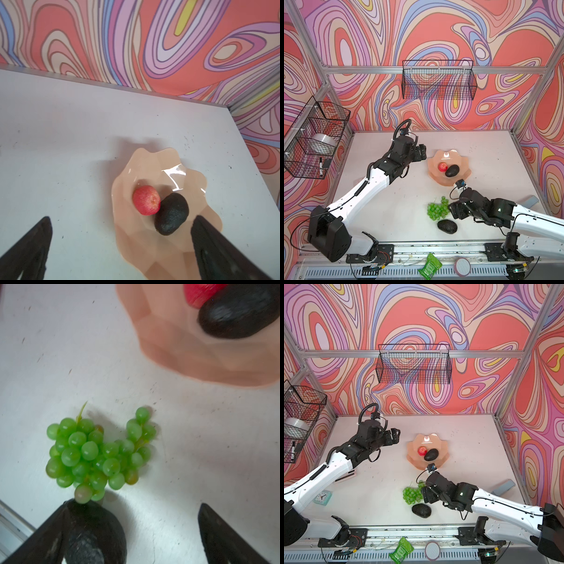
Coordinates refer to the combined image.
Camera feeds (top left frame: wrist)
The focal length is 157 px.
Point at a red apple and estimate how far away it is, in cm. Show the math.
Pixel: (147, 199)
Endpoints: (132, 203), (159, 197)
Apparent span = √((159 - 132)² + (203 - 197)²) = 28 px
Actual span ≈ 5.8 cm
Depth = focal length · actual span / apparent span = 157 · 5.8 / 28 = 32.5 cm
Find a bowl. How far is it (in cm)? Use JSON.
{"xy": [152, 165], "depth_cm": 38.1}
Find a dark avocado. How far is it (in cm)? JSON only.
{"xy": [171, 215], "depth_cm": 31.8}
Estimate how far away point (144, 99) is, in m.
0.528
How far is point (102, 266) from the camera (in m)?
0.287
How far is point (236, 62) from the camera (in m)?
0.533
